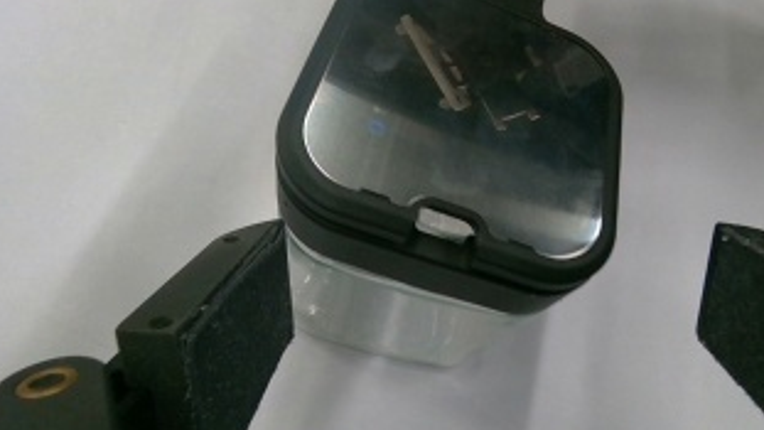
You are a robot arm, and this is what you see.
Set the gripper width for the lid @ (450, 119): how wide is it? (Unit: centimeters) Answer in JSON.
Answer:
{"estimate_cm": 7.2}
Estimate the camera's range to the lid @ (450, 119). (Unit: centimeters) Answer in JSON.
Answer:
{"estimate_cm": 11.7}
